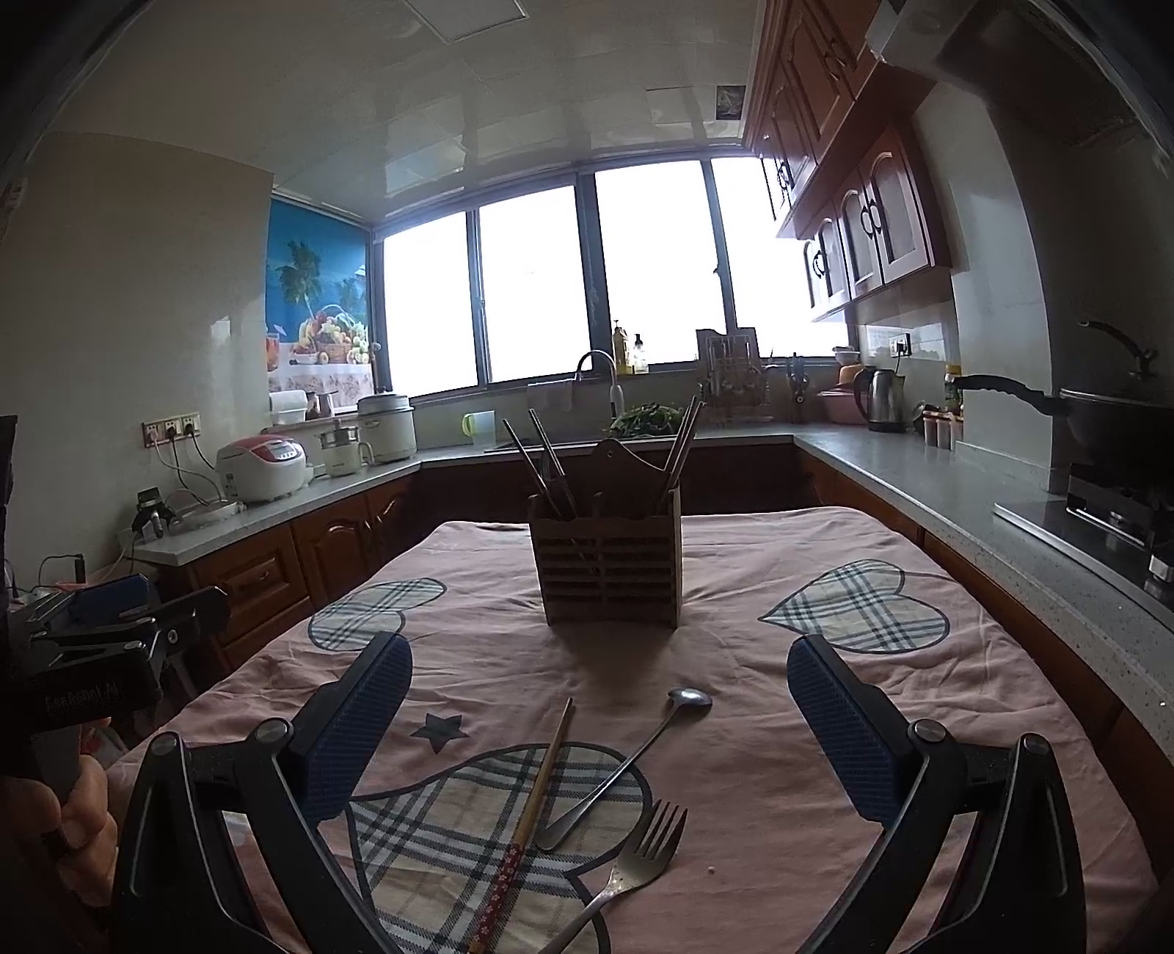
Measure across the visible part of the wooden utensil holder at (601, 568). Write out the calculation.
True span ≈ 14.6 cm
Edge pixels: (536, 562), (681, 559)
Apparent span = √((681 - 536)² + (562 - 559)²) = 145 px
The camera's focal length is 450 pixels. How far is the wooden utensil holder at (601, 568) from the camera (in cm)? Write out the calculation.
Depth = focal length × true span / apparent span = 450 × 14.6 / 145 = 45.3 cm
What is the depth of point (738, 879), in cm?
16.1
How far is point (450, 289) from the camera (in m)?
2.275
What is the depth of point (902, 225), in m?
0.795
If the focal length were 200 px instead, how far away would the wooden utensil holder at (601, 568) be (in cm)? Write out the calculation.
Depth = focal length × true span / apparent span = 200 × 14.6 / 145 = 20.1 cm
